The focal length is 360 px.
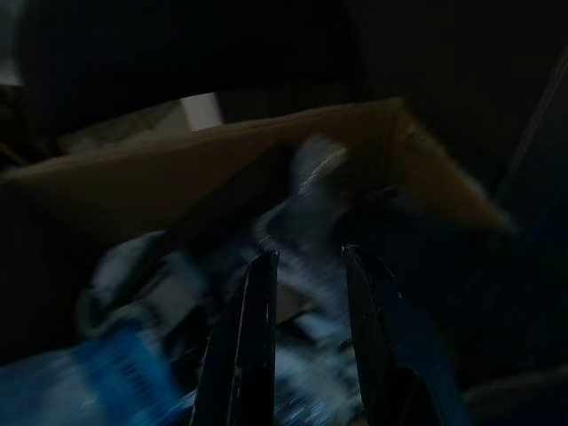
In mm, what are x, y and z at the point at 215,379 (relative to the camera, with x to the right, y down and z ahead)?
(-13, 32, 67)

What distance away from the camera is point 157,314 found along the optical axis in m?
0.305

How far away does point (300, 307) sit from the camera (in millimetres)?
267

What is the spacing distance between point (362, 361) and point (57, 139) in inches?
20.10

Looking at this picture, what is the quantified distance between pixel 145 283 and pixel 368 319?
0.279 m

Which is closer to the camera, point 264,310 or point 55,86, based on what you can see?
point 264,310

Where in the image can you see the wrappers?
(311, 203)

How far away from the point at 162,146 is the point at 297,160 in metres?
0.151

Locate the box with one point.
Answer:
(265, 147)

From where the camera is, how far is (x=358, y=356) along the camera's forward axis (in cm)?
8.7

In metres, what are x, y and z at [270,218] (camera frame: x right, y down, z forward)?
(-0.011, 0.008, 0.279)

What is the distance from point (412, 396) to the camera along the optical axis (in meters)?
0.064

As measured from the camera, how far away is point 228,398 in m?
0.063

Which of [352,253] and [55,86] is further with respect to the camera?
[55,86]

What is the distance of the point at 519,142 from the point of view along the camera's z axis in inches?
17.33

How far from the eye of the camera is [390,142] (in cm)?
40.6

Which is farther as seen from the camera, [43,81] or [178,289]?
[43,81]

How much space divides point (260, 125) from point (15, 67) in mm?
300

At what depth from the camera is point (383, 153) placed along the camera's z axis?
0.415m
